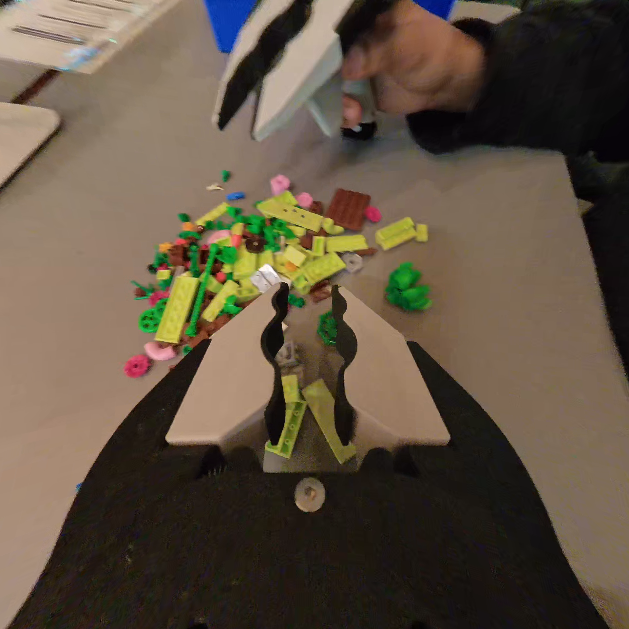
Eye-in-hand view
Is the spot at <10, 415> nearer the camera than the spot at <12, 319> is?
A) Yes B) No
A
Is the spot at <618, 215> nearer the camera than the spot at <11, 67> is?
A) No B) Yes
B
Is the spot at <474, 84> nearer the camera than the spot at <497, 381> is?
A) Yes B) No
B
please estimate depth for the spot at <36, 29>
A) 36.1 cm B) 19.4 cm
A
